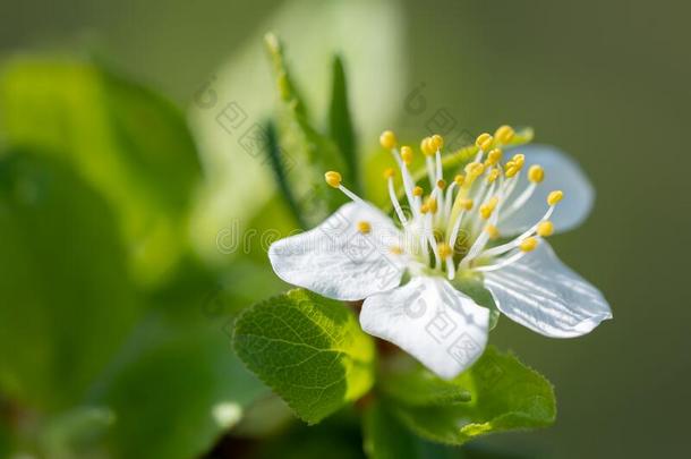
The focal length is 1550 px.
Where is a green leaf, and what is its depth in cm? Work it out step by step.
Position in the image: (303, 145)
Endpoints: (271, 34), (323, 218)
Apparent size = √((323 − 271)² + (218 − 34)²) = 191 px
Physical size ≈ 1.2 cm
Distance from the camera = focal length × physical size ÷ apparent size = 1550 × 1.2 ÷ 191 = 9.7 cm
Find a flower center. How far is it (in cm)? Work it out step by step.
Position in the image: (459, 205)
Endpoints: (327, 183), (552, 210)
Apparent size = √((552 − 327)² + (210 − 183)²) = 227 px
Physical size ≈ 1.5 cm
Distance from the camera = focal length × physical size ÷ apparent size = 1550 × 1.5 ÷ 227 = 10.2 cm
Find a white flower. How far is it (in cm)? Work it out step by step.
Position in the image: (455, 252)
Endpoints: (279, 275), (588, 211)
Apparent size = √((588 − 279)² + (275 − 211)²) = 316 px
Physical size ≈ 2.0 cm
Distance from the camera = focal length × physical size ÷ apparent size = 1550 × 2.0 ÷ 316 = 9.8 cm
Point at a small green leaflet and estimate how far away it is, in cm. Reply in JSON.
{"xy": [486, 404], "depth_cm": 9.5}
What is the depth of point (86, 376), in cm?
11.3
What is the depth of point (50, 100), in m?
0.114
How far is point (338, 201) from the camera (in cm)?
10.1
